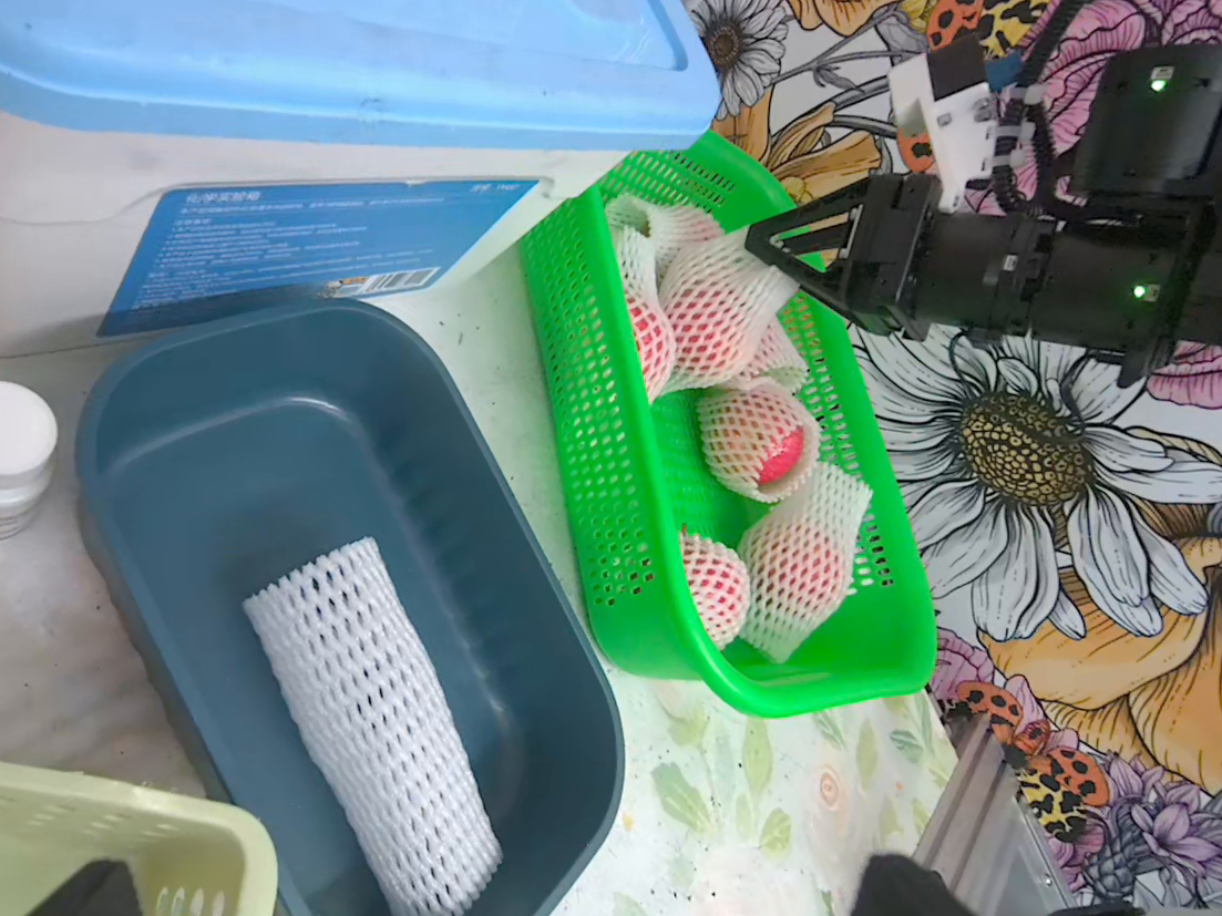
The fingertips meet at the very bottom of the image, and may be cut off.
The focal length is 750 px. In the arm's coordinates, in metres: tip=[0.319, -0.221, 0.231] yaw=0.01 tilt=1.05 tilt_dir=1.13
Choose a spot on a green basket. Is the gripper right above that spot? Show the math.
Green basket: at (643, 489)
Spot straight below the gripper: (118, 873)
Gap right in the image ≈ 0.194 m
Gap up in the image ≈ 0.159 m
Image right, in the arm's axes = (cos(yaw), sin(yaw)) = (cos(0.01), sin(0.01)) = (1.000, 0.010)
Image up, in the arm's axes = (-sin(yaw), cos(yaw)) = (-0.010, 1.000)
Move = gap right · image right + gap up · image up = 0.194 · (1.000, 0.010) + 0.159 · (-0.010, 1.000) = (0.192, 0.161) m
New position = tip + move = (0.319, -0.221) + (0.192, 0.161) = (0.511, -0.060) m
Length of the move = √(0.192² + 0.161²) = 0.251 m
Lined up (within 0.02 m)? 0.251 ≥ 0.02, so no
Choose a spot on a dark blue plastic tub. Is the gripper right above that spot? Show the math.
Dark blue plastic tub: at (280, 433)
Spot straight below the gripper: (118, 873)
Gap right in the image ≈ 0.037 m
Gap up in the image ≈ 0.175 m
Image right, in the arm's axes = (cos(yaw), sin(yaw)) = (cos(0.01), sin(0.01)) = (1.000, 0.010)
Image up, in the arm's axes = (-sin(yaw), cos(yaw)) = (-0.010, 1.000)
Move = gap right · image right + gap up · image up = 0.037 · (1.000, 0.010) + 0.175 · (-0.010, 1.000) = (0.035, 0.175) m
New position = tip + move = (0.319, -0.221) + (0.035, 0.175) = (0.354, -0.046) m
Length of the move = √(0.035² + 0.175²) = 0.178 m
Lined up (within 0.02 m)? 0.178 ≥ 0.02, so no
